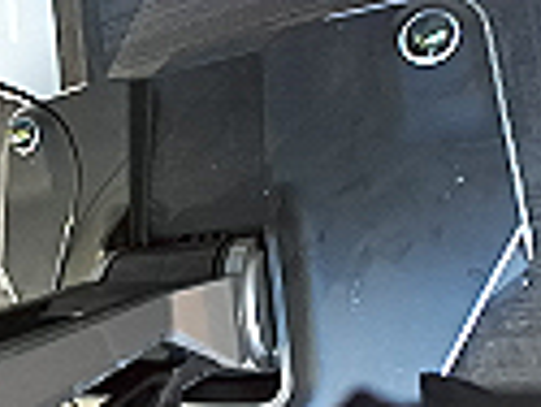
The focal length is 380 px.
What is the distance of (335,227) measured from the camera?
405mm

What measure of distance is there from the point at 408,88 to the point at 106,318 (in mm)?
356

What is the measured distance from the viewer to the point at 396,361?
0.374 metres

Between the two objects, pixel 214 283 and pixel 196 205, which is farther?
pixel 196 205

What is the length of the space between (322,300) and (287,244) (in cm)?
6.8

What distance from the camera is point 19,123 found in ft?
1.759

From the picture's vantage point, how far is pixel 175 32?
30.92 inches

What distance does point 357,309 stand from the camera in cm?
38.8

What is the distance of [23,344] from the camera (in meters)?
0.161

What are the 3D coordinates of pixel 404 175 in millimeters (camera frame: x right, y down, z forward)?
(134, -28, 393)

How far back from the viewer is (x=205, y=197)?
48.2cm

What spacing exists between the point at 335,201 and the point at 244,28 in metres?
0.498

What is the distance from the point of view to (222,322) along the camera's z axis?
30.5 centimetres

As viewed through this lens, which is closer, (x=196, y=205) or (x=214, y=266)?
(x=214, y=266)

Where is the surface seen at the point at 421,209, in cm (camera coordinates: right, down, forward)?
(14.8, 0.7, 38.4)

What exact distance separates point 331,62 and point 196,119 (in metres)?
0.192

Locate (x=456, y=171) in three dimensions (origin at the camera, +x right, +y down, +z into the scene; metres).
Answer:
(0.179, -0.031, 0.380)

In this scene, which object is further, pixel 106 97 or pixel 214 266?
pixel 106 97

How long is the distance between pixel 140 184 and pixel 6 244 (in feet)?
0.779

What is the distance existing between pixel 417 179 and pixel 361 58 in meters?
0.145

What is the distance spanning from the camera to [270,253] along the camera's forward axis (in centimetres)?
38.2
